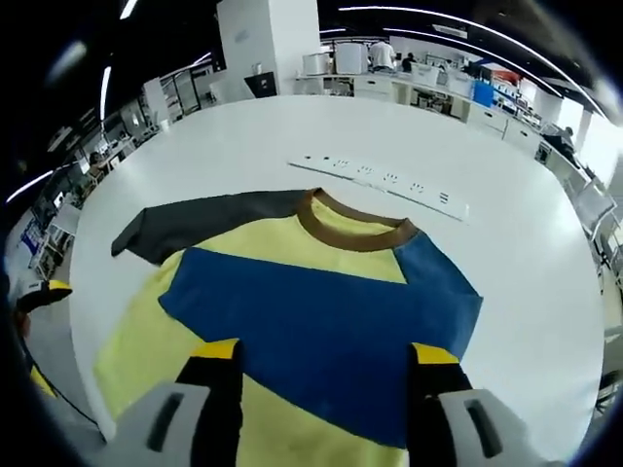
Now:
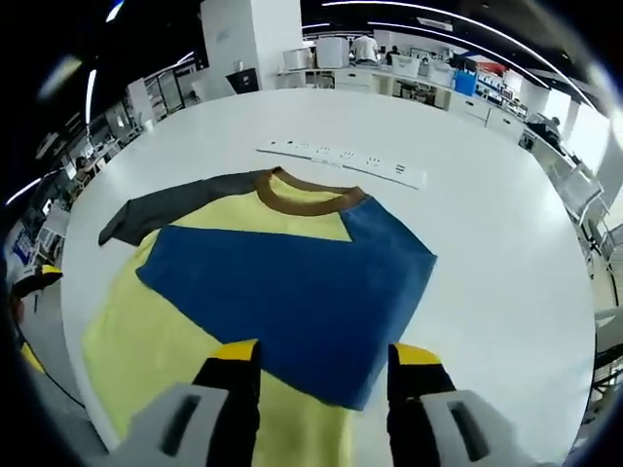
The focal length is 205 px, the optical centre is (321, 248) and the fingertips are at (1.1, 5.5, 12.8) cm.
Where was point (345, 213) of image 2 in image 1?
[398, 250]
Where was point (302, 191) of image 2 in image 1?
[348, 219]
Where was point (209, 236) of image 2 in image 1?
[246, 267]
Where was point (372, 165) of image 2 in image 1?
[416, 192]
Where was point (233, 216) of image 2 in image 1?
[271, 243]
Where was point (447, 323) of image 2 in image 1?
[487, 363]
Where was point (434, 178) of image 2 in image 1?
[475, 208]
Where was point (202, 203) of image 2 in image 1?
[234, 224]
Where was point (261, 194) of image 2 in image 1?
[303, 219]
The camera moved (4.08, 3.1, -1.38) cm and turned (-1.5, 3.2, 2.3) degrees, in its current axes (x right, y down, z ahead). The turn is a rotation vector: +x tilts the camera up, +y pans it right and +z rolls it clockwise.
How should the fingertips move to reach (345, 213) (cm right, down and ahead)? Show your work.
Same point in image 1: (398, 250)
Lens distortion: too large to triangulate
Depth ≈ 21.6 cm
Right of the camera = (x - centre x) · depth / focal length = (345 - 321) · 21.6 / 205 = 2.5 cm
Down from the camera = (y - centre y) · depth / focal length = (213 - 248) · 21.6 / 205 = -3.7 cm
Offset = (right, down, depth) - fingertips = (2.5, -3.7, 21.6) - (1.1, 5.5, 12.8) = (1.4, -9.2, 8.8) cm
Between the fingers? no
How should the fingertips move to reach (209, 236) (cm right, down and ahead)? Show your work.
Same point in image 1: (246, 267)
Lens distortion: too large to triangulate
Depth ≈ 20.8 cm
Right of the camera ≈ -12.7 cm
Down from the camera ≈ -1.3 cm
Offset = (right, down, depth) - fingertips = (-12.7, -1.3, 20.8) - (1.1, 5.5, 12.8) = (-13.8, -6.8, 8.0) cm
Between the fingers? no
